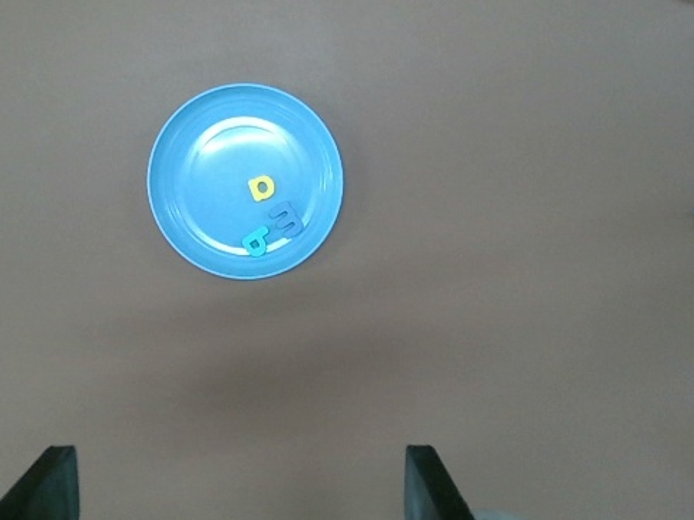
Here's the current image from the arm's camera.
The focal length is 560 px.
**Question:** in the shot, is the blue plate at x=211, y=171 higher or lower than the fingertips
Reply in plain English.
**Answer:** In the shot, the blue plate at x=211, y=171 appears higher than the fingertips.

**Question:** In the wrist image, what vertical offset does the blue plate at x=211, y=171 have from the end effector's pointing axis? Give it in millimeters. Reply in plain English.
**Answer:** Shift 105 mm up to line up.

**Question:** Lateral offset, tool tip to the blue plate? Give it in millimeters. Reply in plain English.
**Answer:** It's 59 mm left.

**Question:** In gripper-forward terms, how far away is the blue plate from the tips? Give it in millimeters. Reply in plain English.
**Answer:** 420 mm along the approach axis.

